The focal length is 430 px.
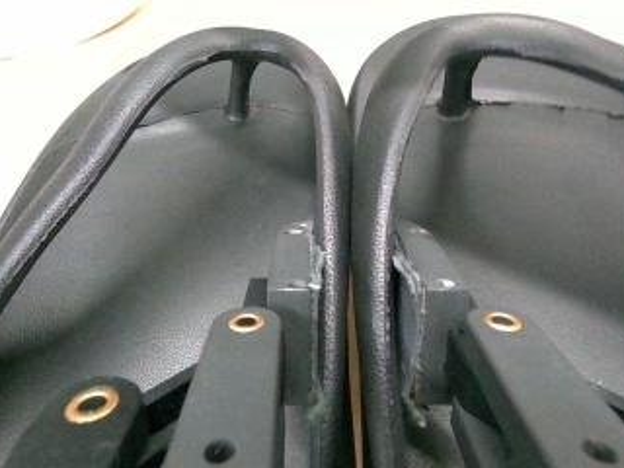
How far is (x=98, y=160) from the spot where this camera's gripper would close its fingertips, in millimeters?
78

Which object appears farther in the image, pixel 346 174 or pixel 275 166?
pixel 275 166

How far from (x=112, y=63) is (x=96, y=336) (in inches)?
10.10

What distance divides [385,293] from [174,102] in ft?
0.53

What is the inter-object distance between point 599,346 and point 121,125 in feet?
0.53

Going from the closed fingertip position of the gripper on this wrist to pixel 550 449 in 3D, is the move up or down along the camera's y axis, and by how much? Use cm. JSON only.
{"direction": "down", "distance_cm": 1.8}

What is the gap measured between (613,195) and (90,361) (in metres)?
0.21

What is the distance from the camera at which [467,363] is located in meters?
0.07

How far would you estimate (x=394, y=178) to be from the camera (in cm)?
9.6

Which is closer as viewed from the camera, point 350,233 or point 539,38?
point 350,233

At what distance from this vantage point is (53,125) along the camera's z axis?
29.5 cm

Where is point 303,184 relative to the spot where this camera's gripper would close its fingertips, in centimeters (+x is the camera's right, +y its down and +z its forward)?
(-1.3, -2.8, 6.9)

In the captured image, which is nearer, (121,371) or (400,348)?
(400,348)

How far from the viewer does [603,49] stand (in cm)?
13.0

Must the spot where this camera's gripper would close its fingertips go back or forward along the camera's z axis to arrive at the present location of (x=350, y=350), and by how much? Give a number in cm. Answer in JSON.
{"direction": "back", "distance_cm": 2.5}

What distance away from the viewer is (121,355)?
0.14m

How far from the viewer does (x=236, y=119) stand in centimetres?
19.7

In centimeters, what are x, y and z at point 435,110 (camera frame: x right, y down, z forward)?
(5.7, -5.7, 19.4)

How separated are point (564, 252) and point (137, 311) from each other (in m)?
0.16

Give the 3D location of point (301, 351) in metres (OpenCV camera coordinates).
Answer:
(-0.002, 0.022, 0.078)

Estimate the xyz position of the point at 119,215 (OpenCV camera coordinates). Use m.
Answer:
(-0.081, -0.008, 0.178)

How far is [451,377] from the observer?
7.5 centimetres

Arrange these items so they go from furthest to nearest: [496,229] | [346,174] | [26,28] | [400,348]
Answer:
[26,28]
[496,229]
[346,174]
[400,348]

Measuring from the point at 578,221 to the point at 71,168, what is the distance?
18.2 centimetres

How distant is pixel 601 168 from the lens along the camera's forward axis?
18.1 cm

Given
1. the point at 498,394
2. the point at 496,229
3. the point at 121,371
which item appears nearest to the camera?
the point at 498,394

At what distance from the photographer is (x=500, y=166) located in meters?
0.18
